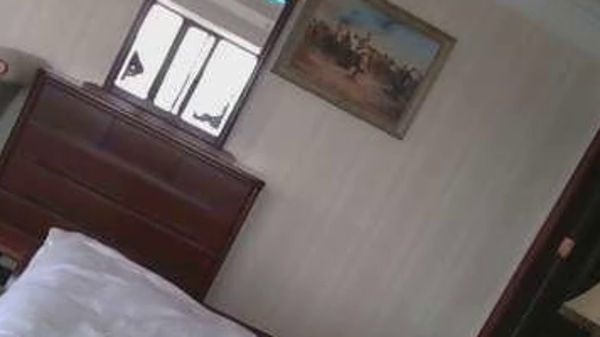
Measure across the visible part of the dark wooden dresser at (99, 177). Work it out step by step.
True size ≈ 113.0 cm
Edge pixels: (10, 137), (233, 238)
Size in pixels = √((233 - 10)² + (238 - 137)²) = 245 px
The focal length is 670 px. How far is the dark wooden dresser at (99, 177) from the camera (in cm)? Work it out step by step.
Depth = focal length · true size / size in pixels = 670 · 113.0 / 245 = 309.0 cm
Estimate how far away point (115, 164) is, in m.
3.076
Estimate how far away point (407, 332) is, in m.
3.777
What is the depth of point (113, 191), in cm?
309.4
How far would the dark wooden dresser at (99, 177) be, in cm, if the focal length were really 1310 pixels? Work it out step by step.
Depth = focal length · true size / size in pixels = 1310 · 113.0 / 245 = 604.2 cm
